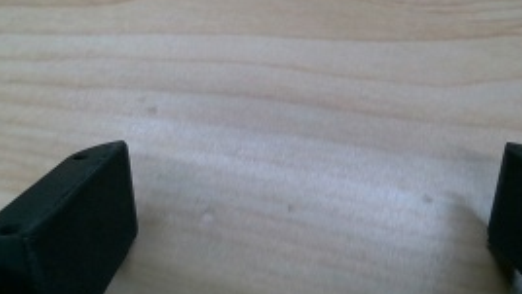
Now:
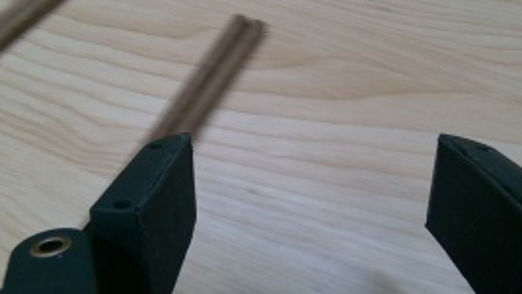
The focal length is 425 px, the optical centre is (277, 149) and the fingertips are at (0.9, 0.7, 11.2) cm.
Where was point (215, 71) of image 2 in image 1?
out of view
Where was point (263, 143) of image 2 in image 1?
out of view
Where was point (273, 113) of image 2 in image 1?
[14, 30]
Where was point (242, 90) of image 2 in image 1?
out of view
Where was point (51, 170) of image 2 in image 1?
out of view
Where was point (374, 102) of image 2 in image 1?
[144, 3]
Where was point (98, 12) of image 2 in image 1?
out of view
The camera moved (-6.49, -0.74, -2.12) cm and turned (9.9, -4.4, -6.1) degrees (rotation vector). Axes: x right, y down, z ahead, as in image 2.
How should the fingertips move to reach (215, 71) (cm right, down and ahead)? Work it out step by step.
Same point in image 1: out of view, so can't triangulate
Estimated depth ≈ 17.3 cm
Right of the camera = (x − centre x) × depth / focal length = (215 − 277) × 17.3 / 425 = -2.5 cm
Down from the camera = (y − centre y) × depth / focal length = (71 − 149) × 17.3 / 425 = -3.2 cm
From the fingertips = (right, down, depth) − fingertips = (-2.5, -3.2, 17.3) − (0.9, 0.7, 11.2) = (-3.4, -3.9, 6.1) cm
Is that point where the fingertips would close? no
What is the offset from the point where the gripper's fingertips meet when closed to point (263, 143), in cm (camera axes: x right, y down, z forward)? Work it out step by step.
Same point in image 1: out of view, so can't triangulate
Estimated depth ≈ 15.1 cm
Right of the camera = (x − centre x) × depth / focal length = (263 − 277) × 15.1 / 425 = -0.5 cm
Down from the camera = (y − centre y) × depth / focal length = (143 − 149) × 15.1 / 425 = -0.2 cm
From the fingertips = (right, down, depth) − fingertips = (-0.5, -0.2, 15.1) − (0.9, 0.7, 11.2) = (-1.4, -0.9, 3.9) cm
Is that point where the fingertips would close? no
